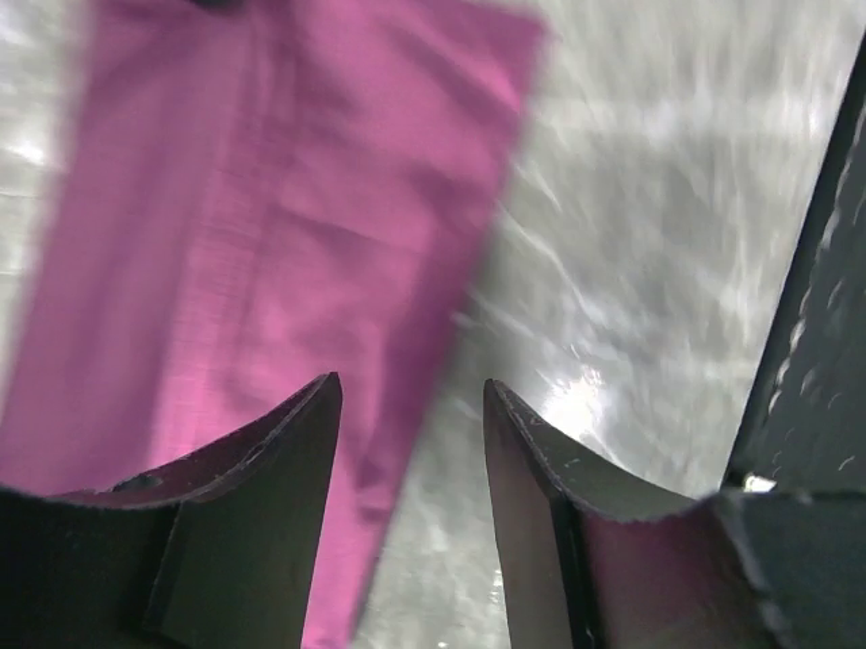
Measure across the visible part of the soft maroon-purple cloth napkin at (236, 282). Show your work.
True size ≈ 16.3 cm
Edges: (52, 232), (447, 341)
Apparent size = √((447 - 52)² + (341 - 232)²) = 410 px
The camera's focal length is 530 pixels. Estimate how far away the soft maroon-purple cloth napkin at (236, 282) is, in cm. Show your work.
Distance = focal length · true size / apparent size = 530 · 16.3 / 410 = 21.1 cm
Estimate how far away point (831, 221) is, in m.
0.182
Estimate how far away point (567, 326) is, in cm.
19.3
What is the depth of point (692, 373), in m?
0.190
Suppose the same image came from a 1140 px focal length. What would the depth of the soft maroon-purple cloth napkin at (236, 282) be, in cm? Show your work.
Distance = focal length · true size / apparent size = 1140 · 16.3 / 410 = 45.3 cm
